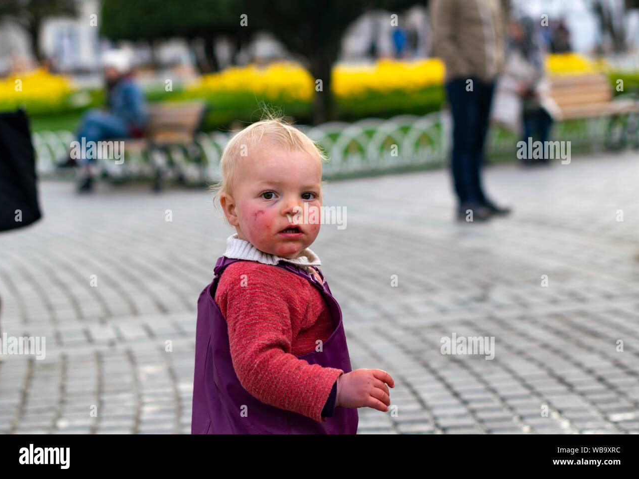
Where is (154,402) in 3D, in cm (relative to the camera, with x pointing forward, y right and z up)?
(403, -74, -74)

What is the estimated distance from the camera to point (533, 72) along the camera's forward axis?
13148mm

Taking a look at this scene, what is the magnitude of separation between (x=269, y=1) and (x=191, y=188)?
3760mm

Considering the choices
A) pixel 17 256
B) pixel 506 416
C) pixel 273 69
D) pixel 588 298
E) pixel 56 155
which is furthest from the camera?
pixel 273 69

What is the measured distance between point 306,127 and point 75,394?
11.3 meters

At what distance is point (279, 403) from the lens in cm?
183

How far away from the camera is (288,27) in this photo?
14.8 meters

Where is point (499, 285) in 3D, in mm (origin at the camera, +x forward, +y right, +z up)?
(6066, 1224, -315)

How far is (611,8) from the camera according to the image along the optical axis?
110 feet

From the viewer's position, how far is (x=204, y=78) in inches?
848

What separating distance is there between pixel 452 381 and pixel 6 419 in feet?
6.59

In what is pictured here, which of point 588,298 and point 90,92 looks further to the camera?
point 90,92

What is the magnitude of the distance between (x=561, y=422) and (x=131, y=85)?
10243 mm

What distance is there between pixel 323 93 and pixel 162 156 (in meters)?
3.48

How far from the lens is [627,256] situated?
22.3 feet

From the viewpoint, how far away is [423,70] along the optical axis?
19.1 metres

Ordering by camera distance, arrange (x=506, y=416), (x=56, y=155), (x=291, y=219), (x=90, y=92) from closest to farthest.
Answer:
(x=291, y=219)
(x=506, y=416)
(x=56, y=155)
(x=90, y=92)

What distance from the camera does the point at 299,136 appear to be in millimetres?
1980

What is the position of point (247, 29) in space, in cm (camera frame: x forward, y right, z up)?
(2613, -211, 613)

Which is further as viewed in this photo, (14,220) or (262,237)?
(14,220)

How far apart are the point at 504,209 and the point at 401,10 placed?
20.5 meters

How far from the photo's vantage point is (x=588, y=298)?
18.5ft

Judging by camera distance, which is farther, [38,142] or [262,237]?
[38,142]
